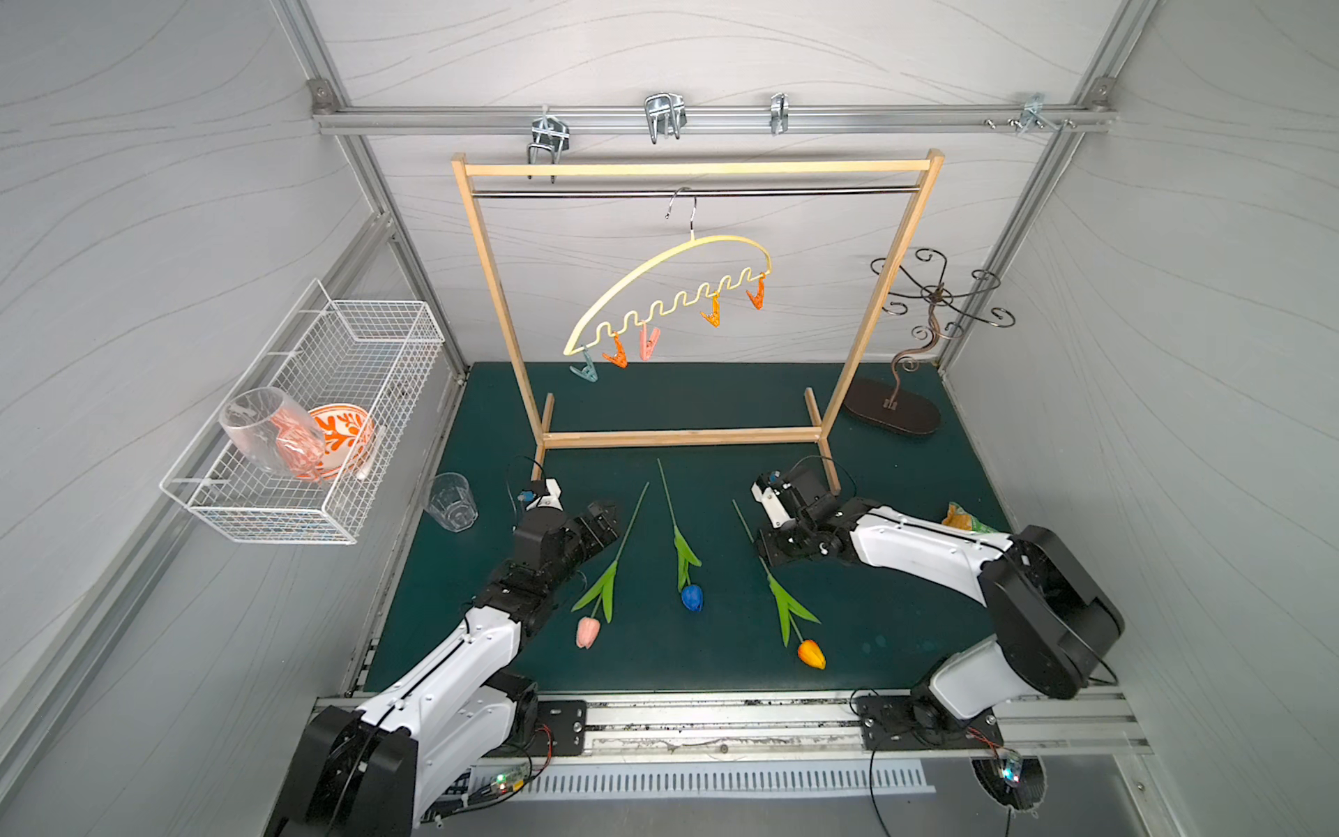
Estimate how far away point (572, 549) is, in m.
0.75
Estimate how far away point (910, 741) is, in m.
0.74
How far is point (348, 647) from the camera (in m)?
0.86
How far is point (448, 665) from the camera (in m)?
0.51
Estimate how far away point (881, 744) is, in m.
0.74
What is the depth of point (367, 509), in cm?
63.1
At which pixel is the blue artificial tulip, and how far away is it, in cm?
(692, 598), 85.3 cm
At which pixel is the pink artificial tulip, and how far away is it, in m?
(588, 629), 0.817 m
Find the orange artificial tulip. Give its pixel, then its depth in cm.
(810, 653), 79.6 cm
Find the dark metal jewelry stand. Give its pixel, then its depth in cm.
(875, 402), 114.5 cm
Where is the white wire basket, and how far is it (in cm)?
(386, 344), 82.9 cm
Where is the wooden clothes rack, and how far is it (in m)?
(547, 436), 1.061 m
